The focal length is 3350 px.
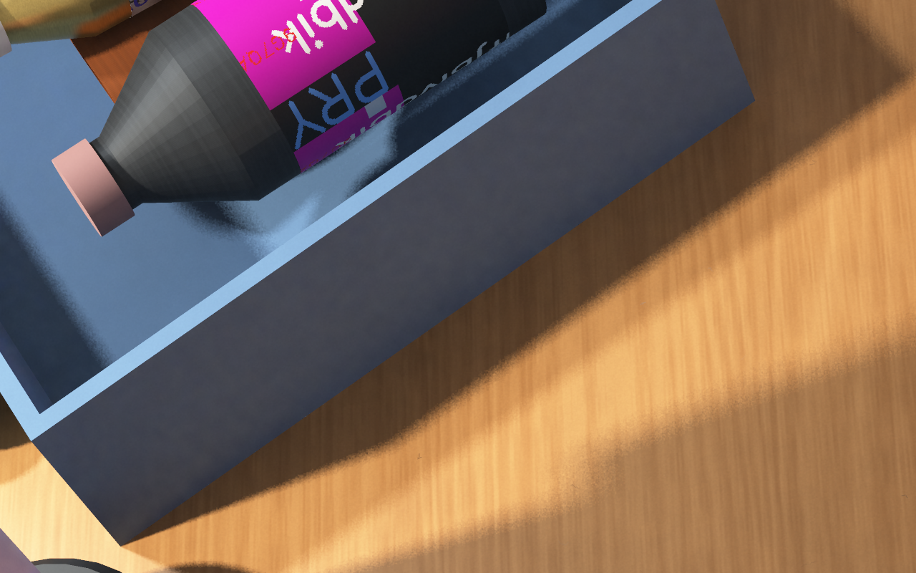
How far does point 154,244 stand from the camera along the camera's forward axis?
1.170 metres

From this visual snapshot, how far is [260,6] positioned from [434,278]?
0.107 metres

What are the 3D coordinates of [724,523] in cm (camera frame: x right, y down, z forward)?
(8.4, 7.4, 105.0)

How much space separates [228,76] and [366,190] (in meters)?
0.058

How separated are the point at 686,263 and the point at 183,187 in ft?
0.548

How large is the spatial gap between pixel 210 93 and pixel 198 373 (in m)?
0.090

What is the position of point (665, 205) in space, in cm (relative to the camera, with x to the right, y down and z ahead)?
(6.9, -2.7, 111.8)

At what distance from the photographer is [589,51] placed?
1066 mm

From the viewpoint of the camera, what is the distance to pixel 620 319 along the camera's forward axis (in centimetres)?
110.1

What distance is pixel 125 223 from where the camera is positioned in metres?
1.179

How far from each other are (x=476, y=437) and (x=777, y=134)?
144 millimetres

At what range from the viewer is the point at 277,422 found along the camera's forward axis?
111.2 cm

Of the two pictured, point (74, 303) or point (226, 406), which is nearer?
point (226, 406)

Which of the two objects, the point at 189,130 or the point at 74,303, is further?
the point at 74,303

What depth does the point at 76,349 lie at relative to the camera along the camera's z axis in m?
1.157

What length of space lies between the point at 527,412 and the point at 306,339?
0.248ft

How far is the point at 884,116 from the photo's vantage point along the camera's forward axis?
1111 millimetres

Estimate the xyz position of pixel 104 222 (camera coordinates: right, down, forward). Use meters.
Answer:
(-0.115, -0.021, 1.089)

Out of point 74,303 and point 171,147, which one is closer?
point 171,147

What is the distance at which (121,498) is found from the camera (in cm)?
109.6

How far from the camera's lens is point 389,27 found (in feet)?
3.540
